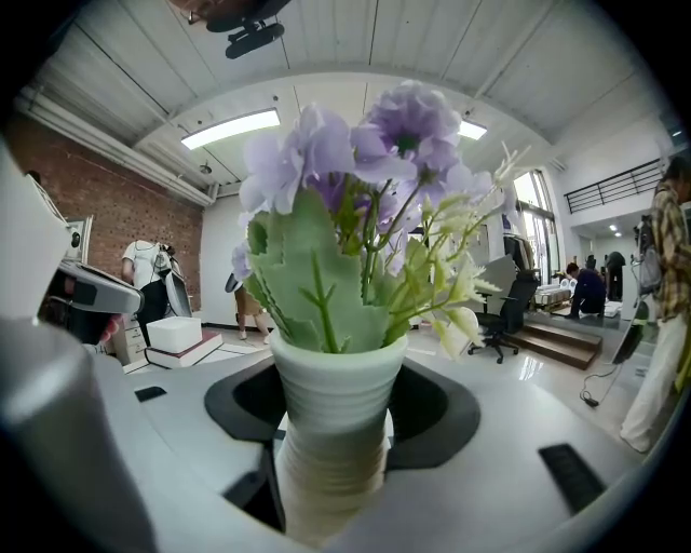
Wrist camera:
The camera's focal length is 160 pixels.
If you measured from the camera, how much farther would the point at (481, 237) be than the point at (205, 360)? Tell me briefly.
Estimated 2.01 meters.

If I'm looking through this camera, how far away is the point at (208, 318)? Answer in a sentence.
I'd estimate 2.72 meters.

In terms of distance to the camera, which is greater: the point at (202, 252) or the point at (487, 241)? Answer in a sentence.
The point at (202, 252) is more distant.

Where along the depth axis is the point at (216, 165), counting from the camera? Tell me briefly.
Depth: 2.07 meters.

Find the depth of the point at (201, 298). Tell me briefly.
2.73 meters.

